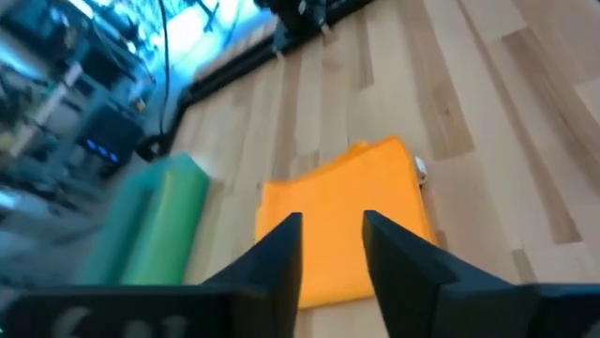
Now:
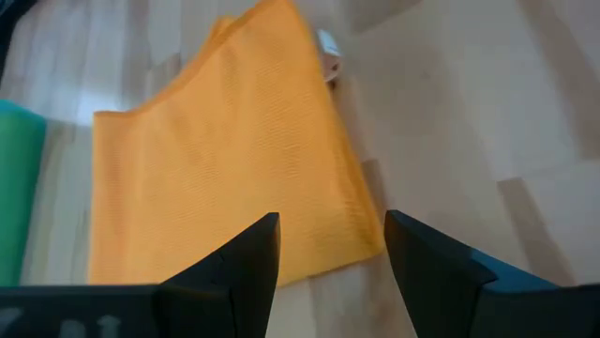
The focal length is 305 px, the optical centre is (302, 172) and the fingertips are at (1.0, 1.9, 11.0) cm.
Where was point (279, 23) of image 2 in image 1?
[393, 150]
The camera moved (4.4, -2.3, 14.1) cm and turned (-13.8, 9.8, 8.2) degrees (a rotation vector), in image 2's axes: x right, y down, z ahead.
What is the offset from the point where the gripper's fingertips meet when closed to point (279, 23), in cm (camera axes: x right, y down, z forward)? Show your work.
Match in image 1: (393, 150)
Lens distortion: small
Without the rotation = (393, 150) rotated by (13.8, -9.8, -8.2) degrees = (332, 66)
Shift in x = 332 - 279 = 53 px
Pixels from centre = 332 - 302 = 30 px
Depth = (focal length * move right - pixels from centre * move ahead) / shift = (305 * 4.4 - 30 * 14.1) / 53 = (1342 - 423) / 53 = 919 / 53 = 17.3 cm
Right of the camera = (x - centre x) * depth / focal length = (279 - 302) * 17.3 / 305 = -1.3 cm
Down from the camera = (y - centre y) * depth / focal length = (23 - 172) * 17.3 / 305 = -8.5 cm
From the fingertips = (right, down, depth) - fingertips = (-1.3, -8.5, 17.3) - (1.0, 1.9, 11.0) = (-2.3, -10.4, 6.3) cm
Would closing now pinch that exact spot? no
